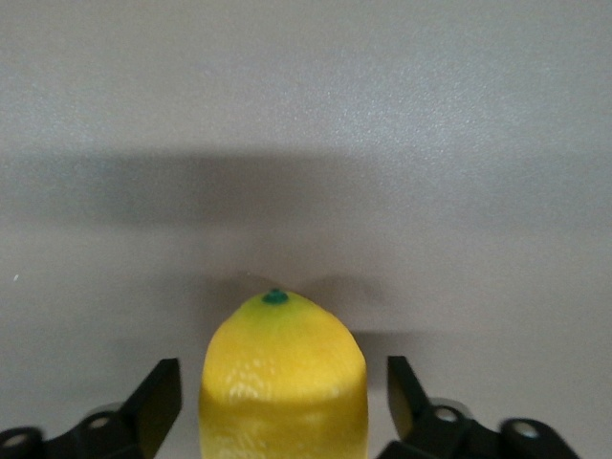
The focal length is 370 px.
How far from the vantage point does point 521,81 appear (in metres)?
0.149

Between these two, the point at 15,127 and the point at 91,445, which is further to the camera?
the point at 15,127

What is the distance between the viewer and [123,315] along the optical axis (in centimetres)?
16.8

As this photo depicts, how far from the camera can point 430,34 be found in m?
0.145

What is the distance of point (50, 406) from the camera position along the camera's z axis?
178 mm

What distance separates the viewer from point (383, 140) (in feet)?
0.502

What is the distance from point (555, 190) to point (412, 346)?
0.093 m

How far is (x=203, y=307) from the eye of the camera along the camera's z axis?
6.59 inches

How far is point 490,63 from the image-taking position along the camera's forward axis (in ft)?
0.483

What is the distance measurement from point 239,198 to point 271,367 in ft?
0.238

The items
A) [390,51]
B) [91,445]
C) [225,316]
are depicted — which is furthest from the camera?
[225,316]

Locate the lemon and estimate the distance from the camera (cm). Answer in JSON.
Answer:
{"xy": [283, 382], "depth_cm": 11.4}

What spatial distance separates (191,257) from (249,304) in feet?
0.140

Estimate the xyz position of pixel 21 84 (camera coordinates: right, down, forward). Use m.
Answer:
(-0.116, -0.059, 0.148)

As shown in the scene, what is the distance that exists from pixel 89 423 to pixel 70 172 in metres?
0.102

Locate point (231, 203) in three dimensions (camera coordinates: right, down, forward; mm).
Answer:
(-33, -12, 158)

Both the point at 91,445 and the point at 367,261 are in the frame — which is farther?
the point at 367,261

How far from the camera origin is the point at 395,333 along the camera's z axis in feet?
0.559
